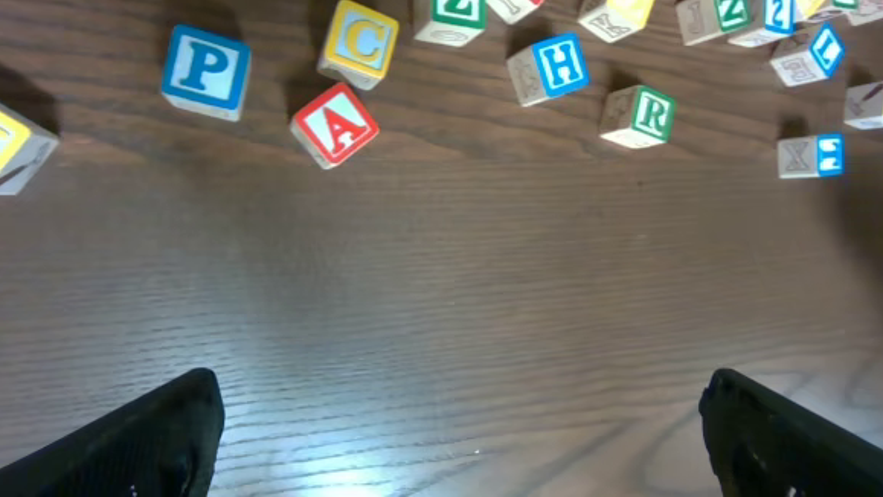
Question: In a mirror-image copy of this picture, where would the blue-faced cube at <208, 61> be relative to the wooden cube at <12, 145>: left or right?
Answer: left

Question: In a photo editor, should I drag the wooden cube at <12, 145> right or left to bring it horizontally closer to the blue-faced cube at <208, 61>?
Answer: right

